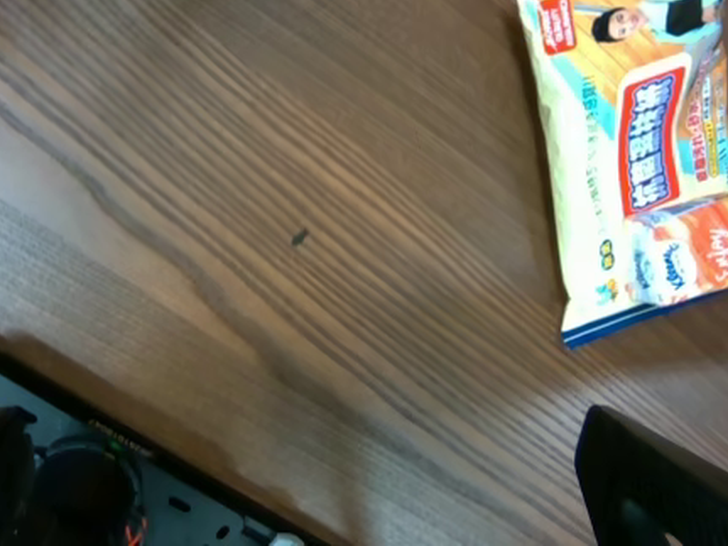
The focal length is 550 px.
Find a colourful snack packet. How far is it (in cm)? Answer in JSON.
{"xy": [696, 240], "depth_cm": 31.5}
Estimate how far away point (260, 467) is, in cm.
37.6
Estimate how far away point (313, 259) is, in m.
0.349
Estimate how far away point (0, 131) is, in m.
0.318
